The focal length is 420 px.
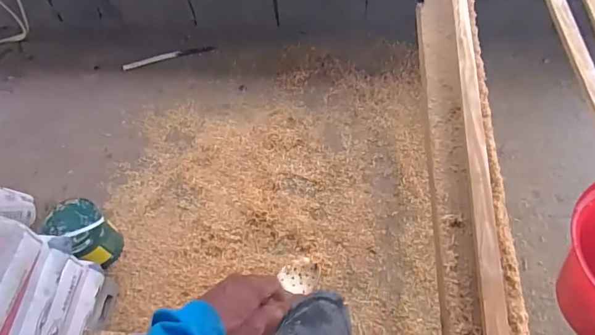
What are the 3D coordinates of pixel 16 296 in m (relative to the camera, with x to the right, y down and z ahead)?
(-0.610, 0.279, 0.921)

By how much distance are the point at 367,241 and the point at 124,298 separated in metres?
0.839

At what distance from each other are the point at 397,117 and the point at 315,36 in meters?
0.620

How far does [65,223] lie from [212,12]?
1216 mm

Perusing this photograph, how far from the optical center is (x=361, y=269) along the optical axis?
1.415 metres

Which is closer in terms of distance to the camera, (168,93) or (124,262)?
(124,262)

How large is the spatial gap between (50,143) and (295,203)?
111.2cm

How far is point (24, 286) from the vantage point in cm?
94.2

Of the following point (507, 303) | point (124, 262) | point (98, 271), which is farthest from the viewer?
point (124, 262)

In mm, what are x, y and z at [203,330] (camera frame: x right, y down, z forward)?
(-91, 160, 415)

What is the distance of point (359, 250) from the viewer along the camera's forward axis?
57.13 inches

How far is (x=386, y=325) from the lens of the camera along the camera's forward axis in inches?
51.58

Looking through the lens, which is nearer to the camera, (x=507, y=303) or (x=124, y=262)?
(x=507, y=303)

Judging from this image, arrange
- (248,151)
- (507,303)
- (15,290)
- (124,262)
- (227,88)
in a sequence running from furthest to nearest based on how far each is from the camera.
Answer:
(227,88) → (248,151) → (124,262) → (15,290) → (507,303)

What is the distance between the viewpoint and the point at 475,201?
0.892 meters

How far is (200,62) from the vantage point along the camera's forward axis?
6.626 ft

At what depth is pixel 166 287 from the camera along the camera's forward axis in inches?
56.25

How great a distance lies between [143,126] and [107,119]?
0.180 meters

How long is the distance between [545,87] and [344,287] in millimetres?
1215

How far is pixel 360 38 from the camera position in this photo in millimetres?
2007

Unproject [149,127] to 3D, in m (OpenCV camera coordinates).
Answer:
(-0.635, -0.174, 1.824)

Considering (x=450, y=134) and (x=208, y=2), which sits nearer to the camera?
(x=450, y=134)

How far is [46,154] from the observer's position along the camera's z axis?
1798 millimetres
